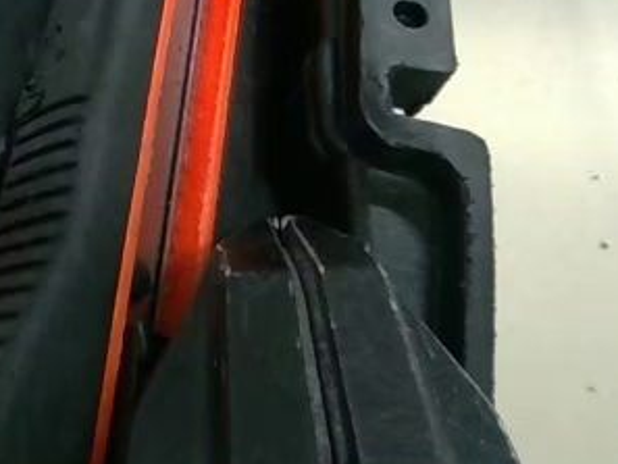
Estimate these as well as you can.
Prompt: Distance from camera: which is greater, the surface at (x=5, y=1) or the orange-and-black utility knife @ (x=69, y=225)?
Response: the surface at (x=5, y=1)

Prompt: The surface at (x=602, y=53) vs the surface at (x=361, y=296), which is nearer the lens?
Response: the surface at (x=361, y=296)

Prompt: From where this photo was taken, how far away is the surface at (x=17, y=427)?
Response: 6.3 centimetres

